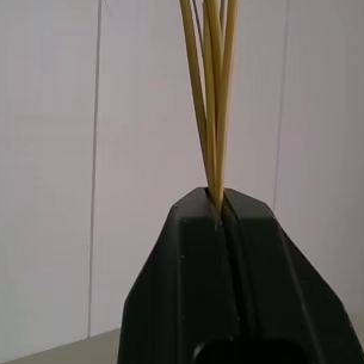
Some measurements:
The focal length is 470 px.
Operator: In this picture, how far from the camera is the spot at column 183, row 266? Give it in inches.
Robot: 2.7in
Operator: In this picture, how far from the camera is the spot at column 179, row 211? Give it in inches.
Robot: 3.2in
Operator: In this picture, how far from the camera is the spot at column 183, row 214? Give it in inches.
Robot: 3.1in
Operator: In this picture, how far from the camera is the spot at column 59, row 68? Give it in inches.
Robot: 22.8in
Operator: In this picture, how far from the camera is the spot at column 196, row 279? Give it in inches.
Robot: 2.6in
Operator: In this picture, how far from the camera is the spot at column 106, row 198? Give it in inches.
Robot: 26.0in
